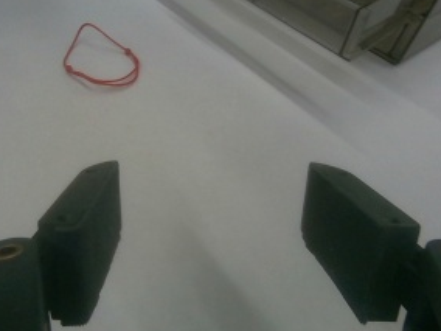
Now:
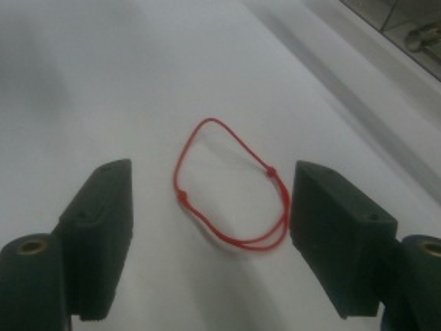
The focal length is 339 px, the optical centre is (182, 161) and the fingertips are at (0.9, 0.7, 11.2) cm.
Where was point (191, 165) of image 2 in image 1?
[76, 55]
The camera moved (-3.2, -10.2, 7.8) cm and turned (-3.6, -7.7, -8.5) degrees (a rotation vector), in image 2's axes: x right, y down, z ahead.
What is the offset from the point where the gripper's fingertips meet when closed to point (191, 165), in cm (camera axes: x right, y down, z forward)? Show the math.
In image 1: (76, 55)
Lens distortion: small
With the camera's turn undone = (76, 55) rotated by (3.6, 7.7, 8.5) degrees = (140, 23)
Disparity in y = 23 − 165 = -142 px
Pixels from centre = 23 − 161 = -138 px
Depth = (focal length × move down − pixels from centre × move ahead) / disparity = (339 × (-10.2) − (-138) × 7.8) / (-142) = (-3457.8 − (-1076.4)) / (-142) = -2381.4 / (-142) = 16.8 cm
Right of the camera = (x − centre x) × depth / focal length = (191 − 182) × 16.8 / 339 = 0.4 cm
Down from the camera = (y − centre y) × depth / focal length = (165 − 161) × 16.8 / 339 = 0.2 cm
Offset = (right, down, depth) − fingertips = (0.4, 0.2, 16.8) − (0.9, 0.7, 11.2) = (-0.5, -0.5, 5.6) cm
Between the fingers? no
